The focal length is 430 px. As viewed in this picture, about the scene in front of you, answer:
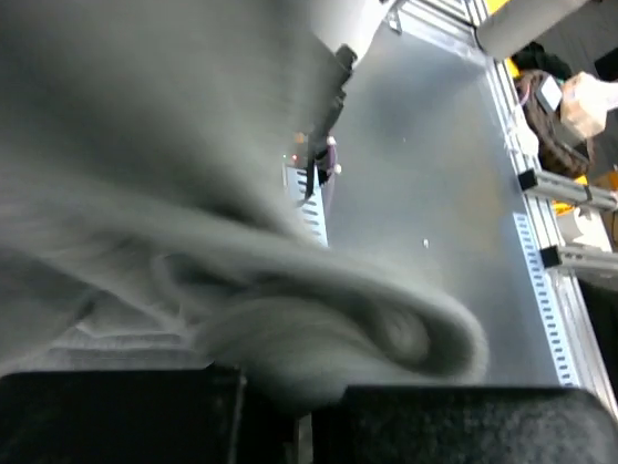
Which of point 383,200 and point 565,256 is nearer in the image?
point 383,200

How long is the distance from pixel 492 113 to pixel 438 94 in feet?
0.415

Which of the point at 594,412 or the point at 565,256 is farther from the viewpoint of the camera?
the point at 565,256

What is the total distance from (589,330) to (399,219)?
0.359 meters

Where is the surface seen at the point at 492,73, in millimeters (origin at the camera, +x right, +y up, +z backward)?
(309, 267, -732)

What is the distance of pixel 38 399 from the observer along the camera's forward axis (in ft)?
0.107

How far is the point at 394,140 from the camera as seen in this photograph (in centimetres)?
53.9

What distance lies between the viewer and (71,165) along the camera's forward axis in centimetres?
11.9

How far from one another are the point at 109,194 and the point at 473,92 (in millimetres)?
680

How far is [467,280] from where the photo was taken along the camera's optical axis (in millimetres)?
523

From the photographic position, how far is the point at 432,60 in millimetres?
651

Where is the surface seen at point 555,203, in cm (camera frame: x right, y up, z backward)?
(40.5, 4.7, -71.5)

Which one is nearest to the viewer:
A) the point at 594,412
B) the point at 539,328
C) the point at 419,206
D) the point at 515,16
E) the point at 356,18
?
the point at 594,412

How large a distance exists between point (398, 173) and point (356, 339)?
0.448m

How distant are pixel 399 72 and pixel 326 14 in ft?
1.130

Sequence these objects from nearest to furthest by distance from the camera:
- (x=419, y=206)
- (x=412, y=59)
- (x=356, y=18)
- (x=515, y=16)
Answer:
(x=356, y=18) → (x=419, y=206) → (x=412, y=59) → (x=515, y=16)

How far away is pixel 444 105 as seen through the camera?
2.056 ft

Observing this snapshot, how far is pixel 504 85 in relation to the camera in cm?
73.6

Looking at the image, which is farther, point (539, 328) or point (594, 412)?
point (539, 328)

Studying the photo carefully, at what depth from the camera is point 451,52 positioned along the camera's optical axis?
2.266 ft

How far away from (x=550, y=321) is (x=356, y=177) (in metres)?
0.341

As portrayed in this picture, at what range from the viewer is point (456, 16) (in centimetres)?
74.1

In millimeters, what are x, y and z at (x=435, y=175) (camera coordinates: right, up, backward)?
(163, 73, -560)
